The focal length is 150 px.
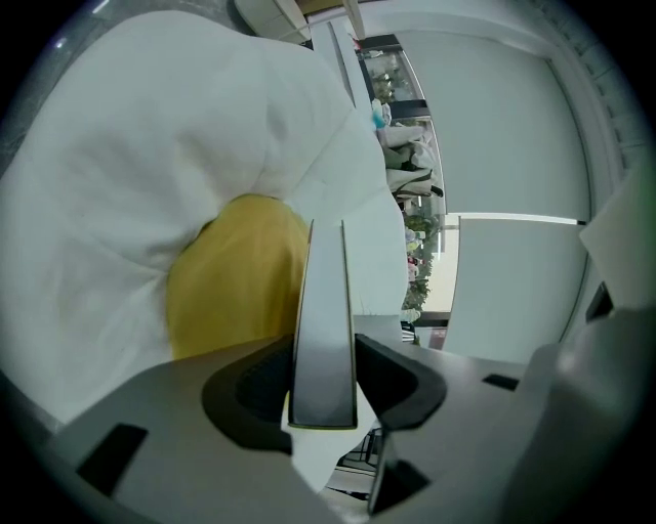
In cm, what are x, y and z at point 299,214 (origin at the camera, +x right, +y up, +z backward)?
(-5.8, 9.5, -30.5)

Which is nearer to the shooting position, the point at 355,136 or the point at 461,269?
the point at 355,136

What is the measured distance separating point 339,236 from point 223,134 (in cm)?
12.7

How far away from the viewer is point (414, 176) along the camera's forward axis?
0.699m

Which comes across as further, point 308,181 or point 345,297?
point 308,181

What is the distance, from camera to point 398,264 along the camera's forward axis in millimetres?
524

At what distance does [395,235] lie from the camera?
50.5 centimetres

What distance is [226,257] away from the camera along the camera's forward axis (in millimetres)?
118

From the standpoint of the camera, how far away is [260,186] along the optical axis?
0.536ft

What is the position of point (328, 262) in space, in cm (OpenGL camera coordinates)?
(0.0, -0.1, -12.3)

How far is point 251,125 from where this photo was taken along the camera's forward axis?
9.8cm

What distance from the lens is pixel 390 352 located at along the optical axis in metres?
0.069

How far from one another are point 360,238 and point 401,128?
0.765 m

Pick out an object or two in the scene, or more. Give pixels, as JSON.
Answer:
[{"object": "yellow cushion", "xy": [236, 288]}]

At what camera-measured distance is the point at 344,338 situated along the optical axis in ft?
0.304

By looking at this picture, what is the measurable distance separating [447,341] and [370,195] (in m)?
1.388

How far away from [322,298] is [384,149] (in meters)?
0.934

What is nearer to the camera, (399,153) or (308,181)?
(308,181)
